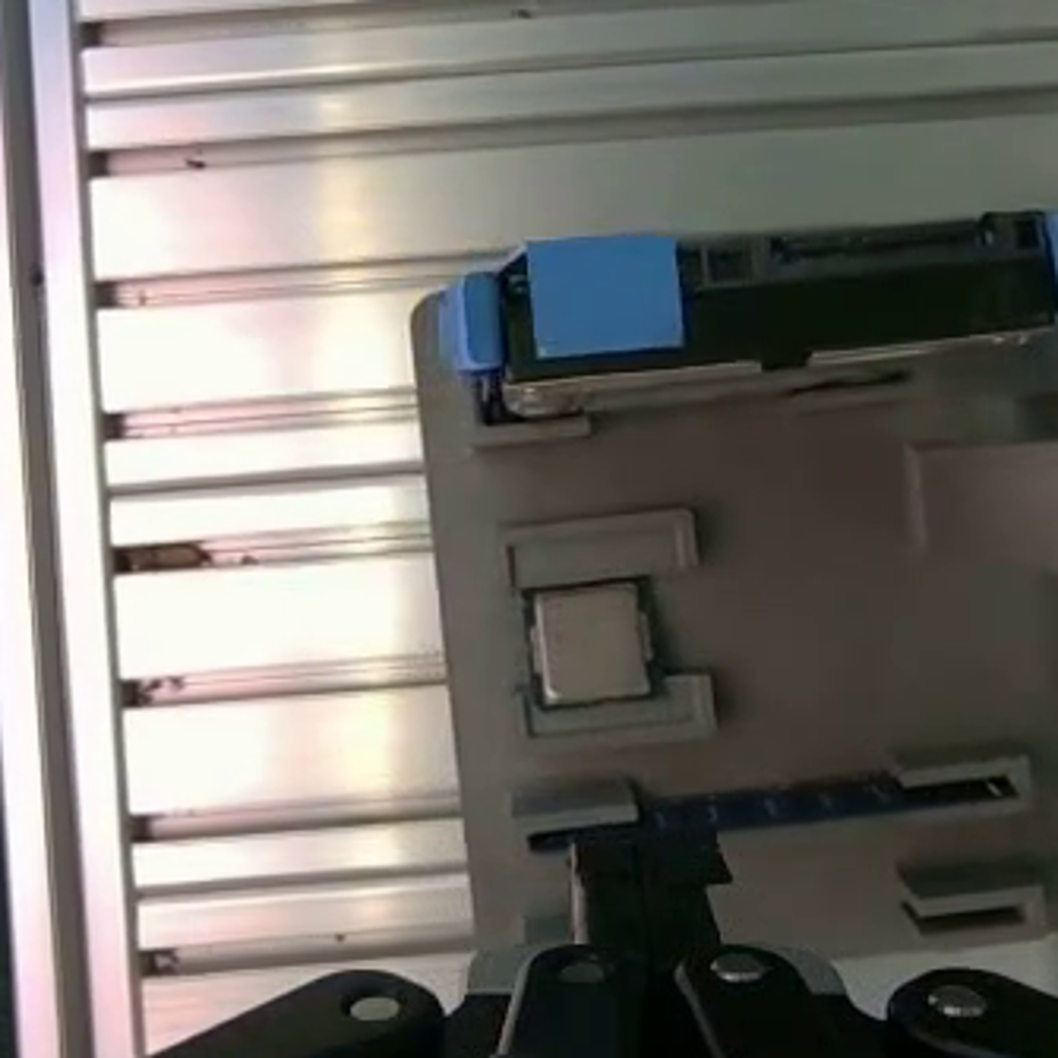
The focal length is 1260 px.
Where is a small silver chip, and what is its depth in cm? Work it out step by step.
Position in the image: (589, 633)
Edges: (584, 587), (596, 703)
Apparent size = √((596 - 584)² + (703 - 587)²) = 117 px
Actual size ≈ 3.3 cm
Depth = focal length · actual size / apparent size = 1260 · 3.3 / 117 = 35.5 cm
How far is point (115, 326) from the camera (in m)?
0.375
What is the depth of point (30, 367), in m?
0.376
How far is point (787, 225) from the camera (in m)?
0.382
